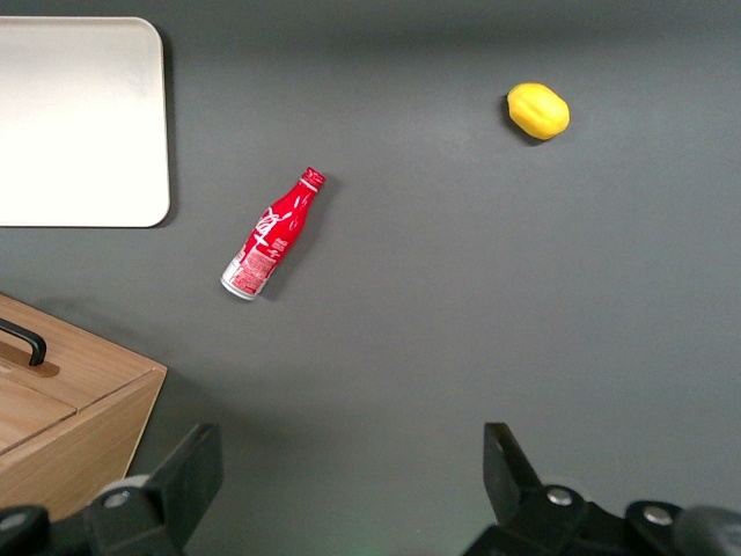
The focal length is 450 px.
A horizontal line sweeps up the photo from the bottom edge. Which of the coke bottle at (x=271, y=234) or the yellow lemon does it touch first?

The coke bottle.

After rotating the photo 90 degrees clockwise, is the coke bottle at (x=271, y=234) higher or lower than the yellow lemon?

Higher.

If the camera turned toward the wooden two-drawer cabinet at (x=70, y=429) and badly overshot, from which edge of the view would the wooden two-drawer cabinet at (x=70, y=429) leave, right or left?

Right.

